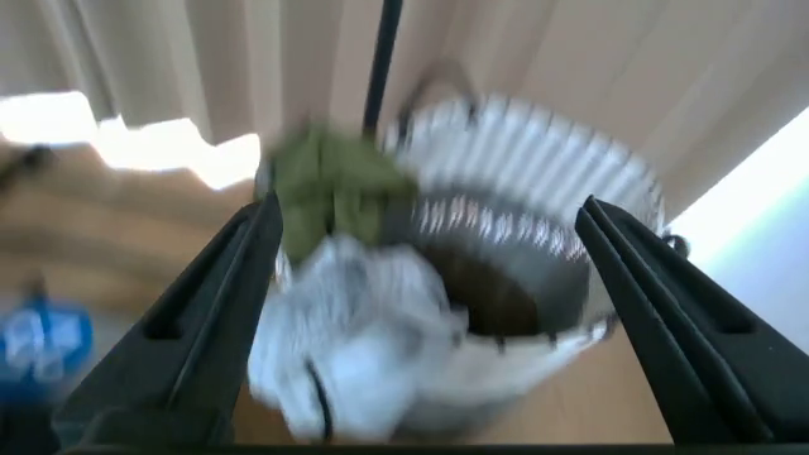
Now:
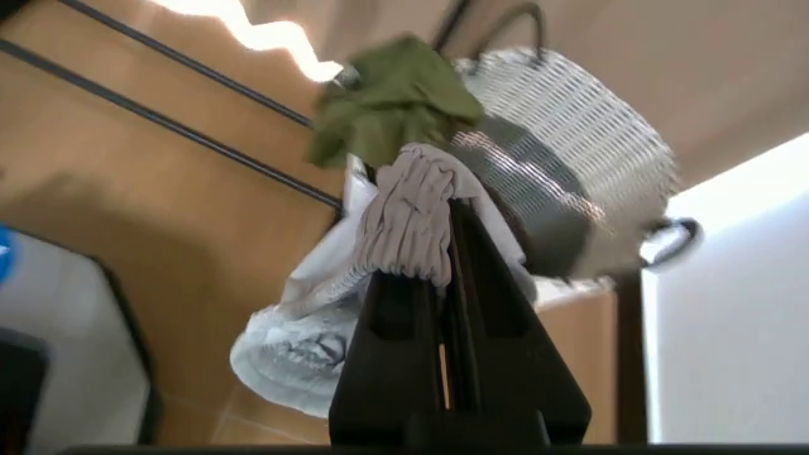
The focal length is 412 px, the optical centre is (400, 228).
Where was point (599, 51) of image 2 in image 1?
[546, 96]
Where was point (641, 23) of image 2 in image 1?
[575, 60]
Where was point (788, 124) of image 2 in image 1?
[761, 110]
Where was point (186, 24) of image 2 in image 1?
[156, 179]
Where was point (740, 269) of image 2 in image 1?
[779, 271]
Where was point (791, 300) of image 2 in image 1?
out of view
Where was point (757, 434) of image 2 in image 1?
out of view
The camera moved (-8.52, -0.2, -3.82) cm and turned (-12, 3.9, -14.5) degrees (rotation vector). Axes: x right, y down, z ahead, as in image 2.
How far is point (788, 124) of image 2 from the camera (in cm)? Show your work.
In image 1: (761, 110)
Lens distortion: small
Corrected for the turn = (761, 110) rotated by (12, -3.9, 14.5) degrees = (762, 115)
Disparity in x = 762 - 788 = -26 px
Pixels from centre = 762 - 400 = 362 px
Depth = (focal length * move right - pixels from centre * move ahead) / disparity = (412 * (-8.52) - 362 * (-3.82)) / (-26) = (-3510.24 - (-1382.84)) / (-26) = -2127.4 / (-26) = 81.8 cm
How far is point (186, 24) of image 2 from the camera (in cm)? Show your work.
In image 1: (156, 179)
Lens distortion: small
Corrected for the turn = (156, 179) rotated by (12, -3.9, 14.5) degrees = (133, 12)
Disparity in x = 133 - 186 = -53 px
Pixels from centre = 133 - 400 = -267 px
Depth = (focal length * move right - pixels from centre * move ahead) / disparity = (412 * (-8.52) - (-267) * (-3.82)) / (-53) = (-3510.24 - 1019.94) / (-53) = -4530.18 / (-53) = 85.5 cm
